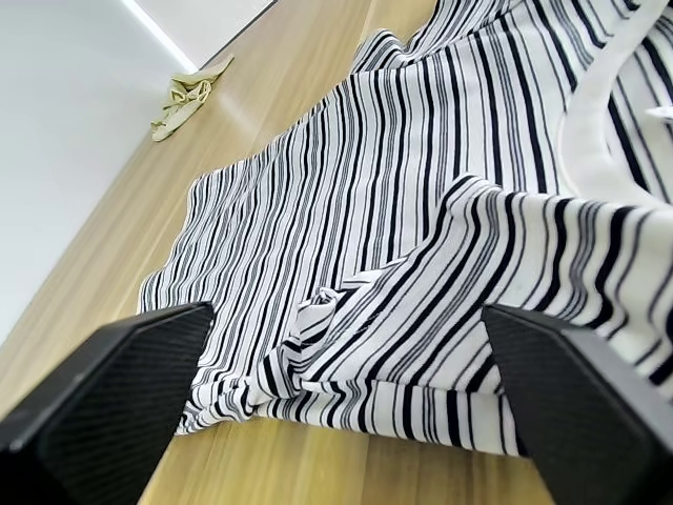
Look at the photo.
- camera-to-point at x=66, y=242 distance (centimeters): 66.5
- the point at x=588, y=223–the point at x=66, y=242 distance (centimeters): 86.3
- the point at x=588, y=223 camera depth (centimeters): 11.4
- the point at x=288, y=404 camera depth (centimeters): 16.1
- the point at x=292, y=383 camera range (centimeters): 16.1
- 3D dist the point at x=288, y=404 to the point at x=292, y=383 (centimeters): 1.1
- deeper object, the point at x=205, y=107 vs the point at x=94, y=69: point at x=94, y=69
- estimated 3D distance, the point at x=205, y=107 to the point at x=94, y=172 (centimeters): 32.8
